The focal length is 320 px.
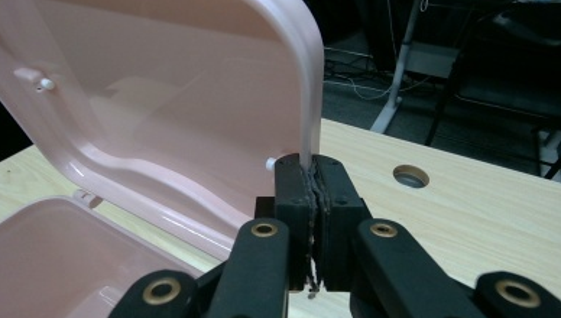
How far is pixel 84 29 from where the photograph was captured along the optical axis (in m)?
0.17

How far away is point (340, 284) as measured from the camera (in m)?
0.08

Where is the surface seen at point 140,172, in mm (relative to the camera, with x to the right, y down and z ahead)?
(-101, 10, 227)

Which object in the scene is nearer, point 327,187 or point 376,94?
point 327,187

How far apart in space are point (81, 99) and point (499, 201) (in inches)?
18.72

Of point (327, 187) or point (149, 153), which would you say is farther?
point (149, 153)

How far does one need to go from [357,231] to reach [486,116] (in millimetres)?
2009

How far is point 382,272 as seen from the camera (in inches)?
2.33

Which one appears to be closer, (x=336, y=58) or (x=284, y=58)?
(x=284, y=58)

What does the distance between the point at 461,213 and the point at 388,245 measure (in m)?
0.39

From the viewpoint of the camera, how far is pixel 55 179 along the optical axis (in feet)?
1.43

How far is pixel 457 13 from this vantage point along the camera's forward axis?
149.0 cm

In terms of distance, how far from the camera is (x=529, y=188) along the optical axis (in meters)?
0.43

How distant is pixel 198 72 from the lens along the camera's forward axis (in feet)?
0.49

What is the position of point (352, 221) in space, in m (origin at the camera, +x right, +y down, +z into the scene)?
(0.018, 0.016, 0.078)

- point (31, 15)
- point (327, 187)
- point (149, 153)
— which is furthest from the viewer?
point (149, 153)

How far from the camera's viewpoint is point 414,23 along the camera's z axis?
4.703 ft

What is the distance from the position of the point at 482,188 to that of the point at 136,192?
1.410ft

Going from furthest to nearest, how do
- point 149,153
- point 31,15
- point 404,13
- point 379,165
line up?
point 404,13 > point 379,165 > point 149,153 > point 31,15

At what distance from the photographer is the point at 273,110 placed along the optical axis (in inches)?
5.32

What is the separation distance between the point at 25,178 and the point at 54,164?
0.28 metres

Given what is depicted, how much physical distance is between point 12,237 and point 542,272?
0.49m

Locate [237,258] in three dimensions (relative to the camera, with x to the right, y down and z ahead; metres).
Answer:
(-0.008, 0.019, 0.062)
